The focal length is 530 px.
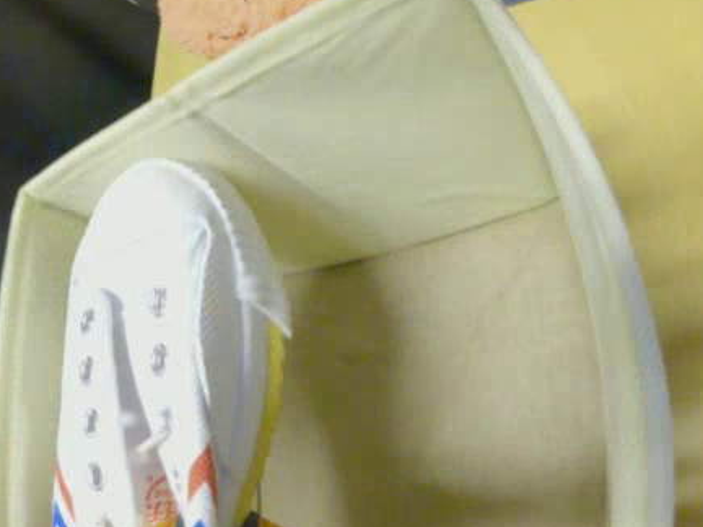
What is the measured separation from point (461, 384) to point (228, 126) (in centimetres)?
17.7

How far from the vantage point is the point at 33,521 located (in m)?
0.141

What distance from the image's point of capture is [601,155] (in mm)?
260

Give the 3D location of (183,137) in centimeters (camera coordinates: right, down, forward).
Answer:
(-5.4, -5.0, 16.8)

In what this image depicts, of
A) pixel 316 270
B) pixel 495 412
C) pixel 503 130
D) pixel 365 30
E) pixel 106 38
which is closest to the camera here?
pixel 365 30

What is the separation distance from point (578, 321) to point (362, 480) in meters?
0.146

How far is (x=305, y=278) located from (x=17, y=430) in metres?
0.206

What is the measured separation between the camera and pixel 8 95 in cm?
43.9

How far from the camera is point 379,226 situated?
0.257 meters

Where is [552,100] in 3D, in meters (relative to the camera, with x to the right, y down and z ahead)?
(0.039, -0.035, 0.091)

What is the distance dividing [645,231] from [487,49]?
150 mm

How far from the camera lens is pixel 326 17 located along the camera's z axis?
0.125 m

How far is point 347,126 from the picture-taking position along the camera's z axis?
0.176 m

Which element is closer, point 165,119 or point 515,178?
point 165,119

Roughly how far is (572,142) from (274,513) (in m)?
0.289

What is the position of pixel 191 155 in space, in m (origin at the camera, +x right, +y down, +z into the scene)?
(-0.054, -0.045, 0.178)

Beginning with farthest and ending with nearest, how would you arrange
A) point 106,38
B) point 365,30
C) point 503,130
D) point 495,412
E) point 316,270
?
1. point 106,38
2. point 316,270
3. point 495,412
4. point 503,130
5. point 365,30

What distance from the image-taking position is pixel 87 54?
53.2 cm

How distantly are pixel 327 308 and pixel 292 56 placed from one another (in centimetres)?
20.1

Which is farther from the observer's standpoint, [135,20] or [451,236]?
[135,20]

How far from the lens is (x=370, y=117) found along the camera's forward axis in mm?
172

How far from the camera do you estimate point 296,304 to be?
1.075ft

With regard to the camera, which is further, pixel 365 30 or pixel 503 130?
pixel 503 130
